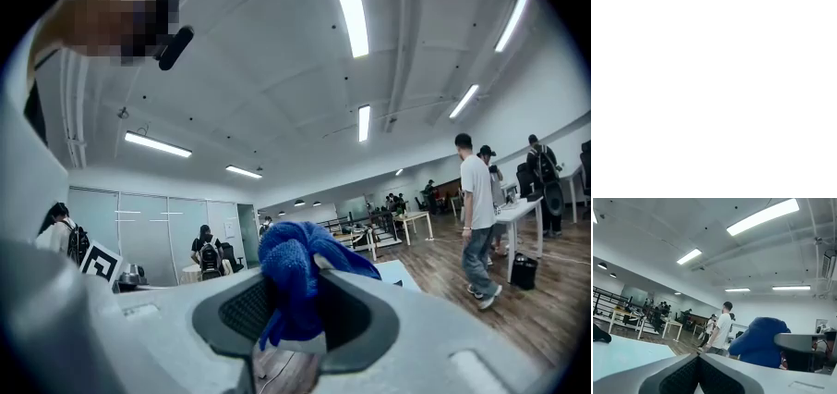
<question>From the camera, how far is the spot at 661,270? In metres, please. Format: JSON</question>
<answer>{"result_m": 3.95}</answer>
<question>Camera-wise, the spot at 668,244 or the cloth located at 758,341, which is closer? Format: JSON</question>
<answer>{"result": "cloth located at 758,341"}</answer>
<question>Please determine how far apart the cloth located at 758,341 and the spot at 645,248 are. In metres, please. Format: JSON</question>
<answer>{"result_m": 4.75}</answer>
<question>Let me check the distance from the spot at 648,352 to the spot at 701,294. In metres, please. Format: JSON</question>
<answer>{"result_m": 4.66}</answer>
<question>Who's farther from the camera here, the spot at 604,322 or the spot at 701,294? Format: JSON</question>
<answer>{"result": "spot at 701,294"}</answer>
